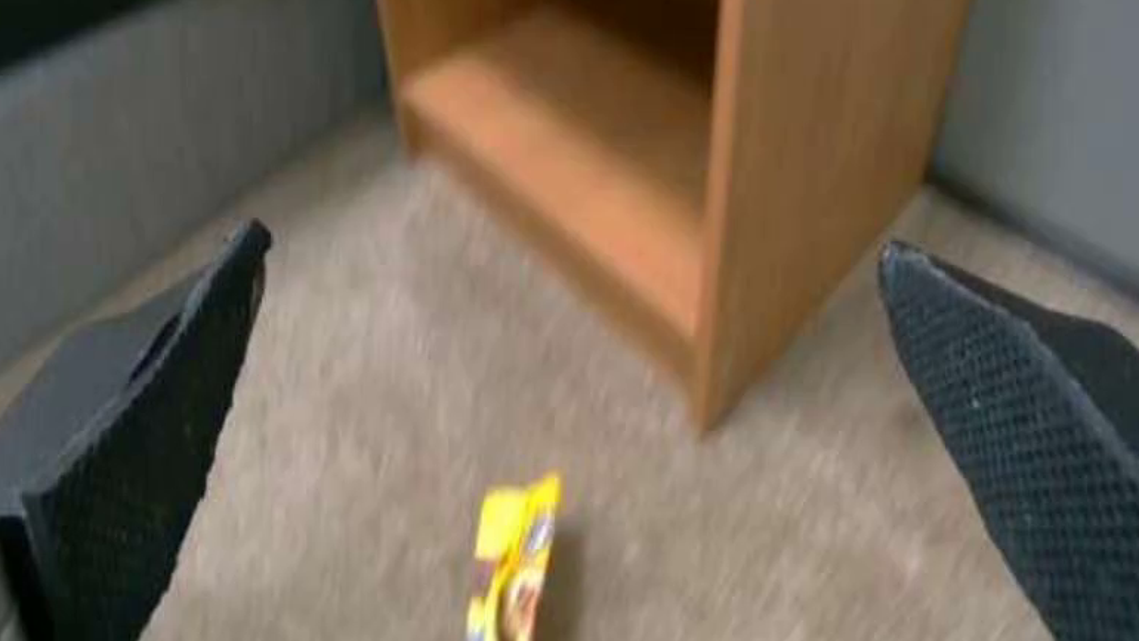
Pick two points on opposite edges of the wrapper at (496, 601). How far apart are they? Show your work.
True size ≈ 3.8 cm
Edges: (471, 598), (539, 607)
Size in the image = √((539 - 471)² + (607 - 598)²) = 69 px
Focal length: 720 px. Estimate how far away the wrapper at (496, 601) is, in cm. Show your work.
Depth = focal length · true size / size in the image = 720 · 3.8 / 69 = 39.7 cm
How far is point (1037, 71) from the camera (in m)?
0.526
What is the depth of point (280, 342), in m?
0.566
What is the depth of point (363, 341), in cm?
55.9
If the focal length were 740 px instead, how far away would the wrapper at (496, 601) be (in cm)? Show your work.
Depth = focal length · true size / size in the image = 740 · 3.8 / 69 = 40.8 cm
